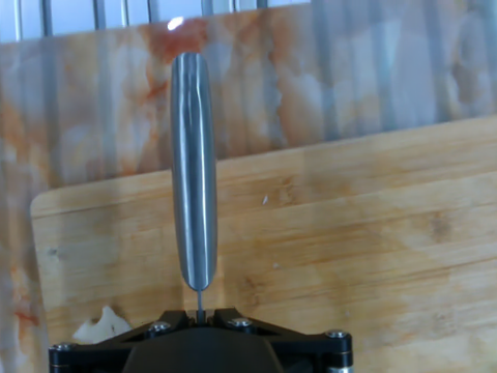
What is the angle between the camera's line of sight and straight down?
Roughly 6 degrees

